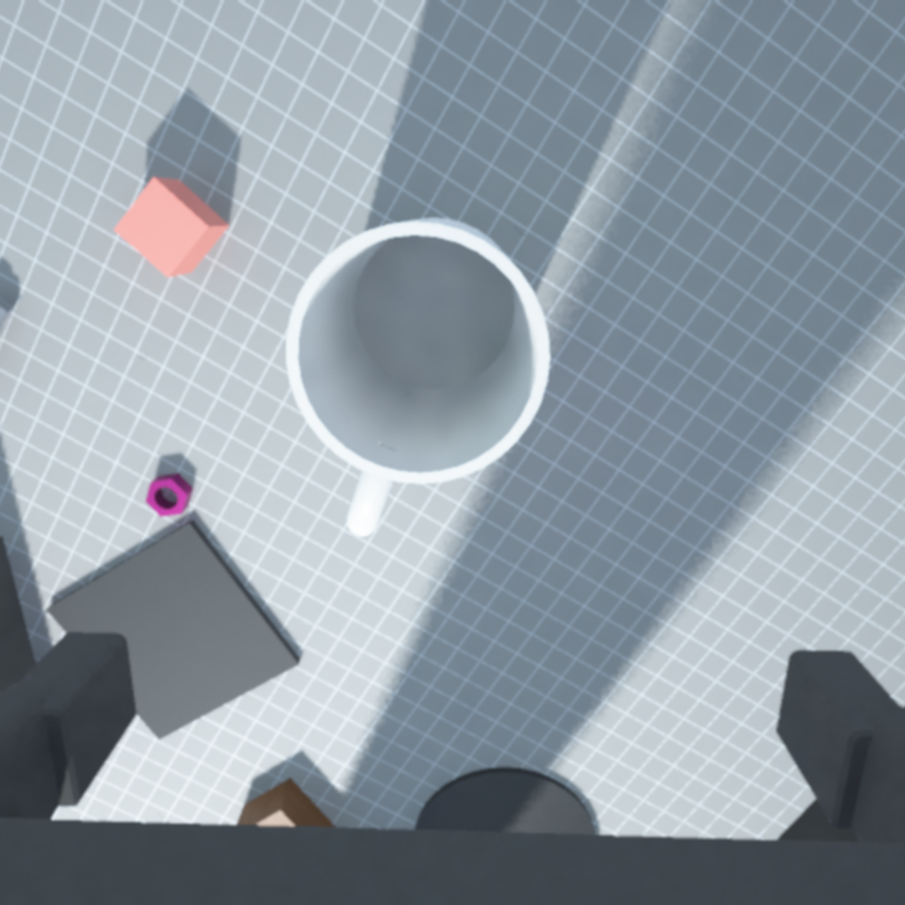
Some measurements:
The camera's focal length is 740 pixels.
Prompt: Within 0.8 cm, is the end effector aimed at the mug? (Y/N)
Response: N.

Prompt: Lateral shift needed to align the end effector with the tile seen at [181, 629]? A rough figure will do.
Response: Left: 13 cm.

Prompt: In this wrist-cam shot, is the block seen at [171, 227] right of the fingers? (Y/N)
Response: N.

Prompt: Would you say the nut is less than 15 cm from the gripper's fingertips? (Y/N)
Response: N.

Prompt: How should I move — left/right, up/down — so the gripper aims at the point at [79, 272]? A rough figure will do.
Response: Left: 15 cm; up: 4 cm.

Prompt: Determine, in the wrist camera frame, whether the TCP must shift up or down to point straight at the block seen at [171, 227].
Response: Up.

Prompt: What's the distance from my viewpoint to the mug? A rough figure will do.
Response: Approx. 30 cm.

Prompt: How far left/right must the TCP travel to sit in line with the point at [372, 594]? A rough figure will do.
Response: Left: 4 cm.

